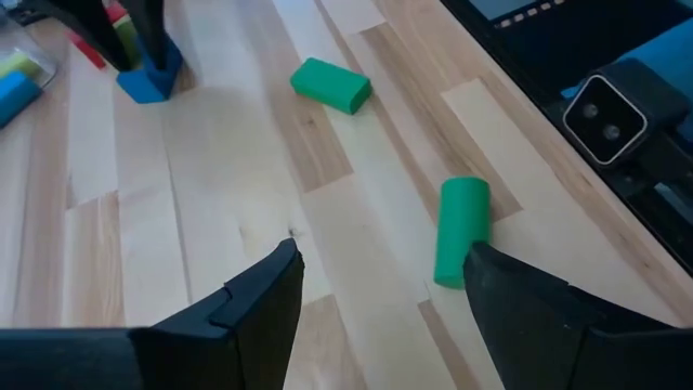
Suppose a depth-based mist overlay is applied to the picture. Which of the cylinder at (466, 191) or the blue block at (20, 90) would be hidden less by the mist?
The cylinder
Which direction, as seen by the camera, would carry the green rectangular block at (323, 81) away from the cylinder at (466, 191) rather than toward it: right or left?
Left
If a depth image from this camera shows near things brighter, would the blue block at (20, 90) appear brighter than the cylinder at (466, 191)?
No
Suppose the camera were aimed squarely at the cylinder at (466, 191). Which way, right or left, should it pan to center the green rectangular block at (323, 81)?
Left
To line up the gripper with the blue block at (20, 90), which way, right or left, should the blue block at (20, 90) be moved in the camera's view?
Right
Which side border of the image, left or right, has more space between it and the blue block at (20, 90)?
Right
